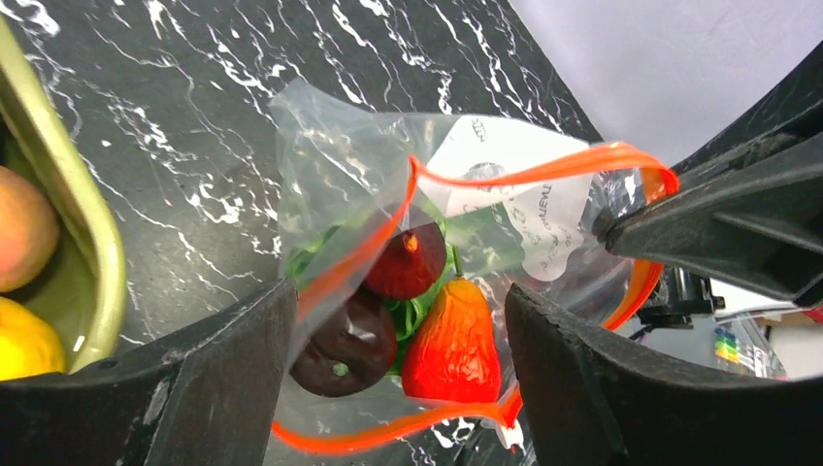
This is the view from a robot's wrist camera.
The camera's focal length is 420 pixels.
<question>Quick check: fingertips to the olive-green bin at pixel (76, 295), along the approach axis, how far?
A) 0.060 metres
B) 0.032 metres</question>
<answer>A</answer>
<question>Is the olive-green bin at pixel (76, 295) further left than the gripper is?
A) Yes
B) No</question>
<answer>A</answer>
